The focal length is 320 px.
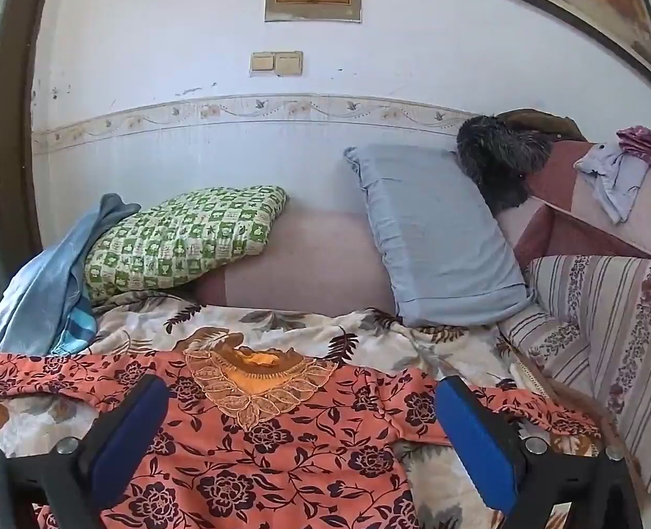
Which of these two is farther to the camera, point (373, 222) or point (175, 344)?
point (373, 222)

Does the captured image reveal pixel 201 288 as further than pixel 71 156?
No

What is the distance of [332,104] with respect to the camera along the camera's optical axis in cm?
97.0

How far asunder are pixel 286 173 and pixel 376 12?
2.221ft

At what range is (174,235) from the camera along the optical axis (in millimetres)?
730

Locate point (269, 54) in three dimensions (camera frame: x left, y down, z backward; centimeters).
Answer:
(17.1, -70.6, -90.7)

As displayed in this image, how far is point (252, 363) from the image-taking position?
1.931 ft

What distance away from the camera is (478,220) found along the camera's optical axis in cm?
82.4

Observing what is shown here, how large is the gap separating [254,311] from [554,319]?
0.76 metres

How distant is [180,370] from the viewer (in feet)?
1.73

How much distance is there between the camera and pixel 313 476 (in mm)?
364

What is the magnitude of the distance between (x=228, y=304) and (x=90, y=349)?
1.239 ft

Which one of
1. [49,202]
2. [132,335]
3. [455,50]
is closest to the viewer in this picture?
[132,335]

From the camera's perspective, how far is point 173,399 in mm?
466

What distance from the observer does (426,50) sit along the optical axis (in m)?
0.91

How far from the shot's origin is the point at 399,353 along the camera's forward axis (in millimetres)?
661

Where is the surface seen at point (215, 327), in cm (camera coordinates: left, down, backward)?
(25.1, 14.4, -70.5)

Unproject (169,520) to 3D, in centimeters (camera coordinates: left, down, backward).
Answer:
(17.5, 29.8, -25.5)

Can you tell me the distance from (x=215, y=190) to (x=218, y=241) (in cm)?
27.5

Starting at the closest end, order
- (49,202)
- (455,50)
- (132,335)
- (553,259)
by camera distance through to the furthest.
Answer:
1. (132,335)
2. (553,259)
3. (455,50)
4. (49,202)

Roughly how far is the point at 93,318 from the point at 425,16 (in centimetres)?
139.0

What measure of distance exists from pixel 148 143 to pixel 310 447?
1.09 meters
